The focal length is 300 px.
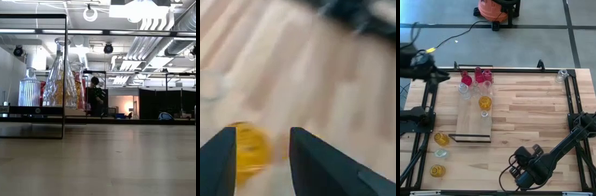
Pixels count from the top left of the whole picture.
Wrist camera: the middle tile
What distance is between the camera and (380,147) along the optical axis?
2.080ft

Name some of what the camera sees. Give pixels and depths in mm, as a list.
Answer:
- amber vase (251,147): 371 mm

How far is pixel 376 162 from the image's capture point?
2.002ft

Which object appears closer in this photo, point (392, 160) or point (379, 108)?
point (392, 160)

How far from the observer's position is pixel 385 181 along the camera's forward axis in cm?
7.2

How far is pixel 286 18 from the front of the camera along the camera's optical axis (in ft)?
2.471

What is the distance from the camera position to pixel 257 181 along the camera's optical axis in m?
0.450

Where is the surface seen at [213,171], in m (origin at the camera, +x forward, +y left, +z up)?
(0.068, 0.019, -0.017)

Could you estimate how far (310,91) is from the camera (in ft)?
2.122

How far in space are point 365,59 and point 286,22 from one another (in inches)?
8.30

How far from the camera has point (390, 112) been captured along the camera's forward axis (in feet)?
2.293

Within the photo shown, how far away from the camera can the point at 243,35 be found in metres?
0.669

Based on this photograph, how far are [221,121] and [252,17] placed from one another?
299 millimetres

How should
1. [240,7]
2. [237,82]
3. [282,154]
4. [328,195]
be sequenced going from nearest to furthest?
[328,195] → [282,154] → [237,82] → [240,7]

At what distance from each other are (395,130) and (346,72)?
161mm

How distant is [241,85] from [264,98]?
0.173 ft

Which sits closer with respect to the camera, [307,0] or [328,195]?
[328,195]

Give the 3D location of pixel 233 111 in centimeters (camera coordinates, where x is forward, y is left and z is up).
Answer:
(55.0, 12.1, -2.5)
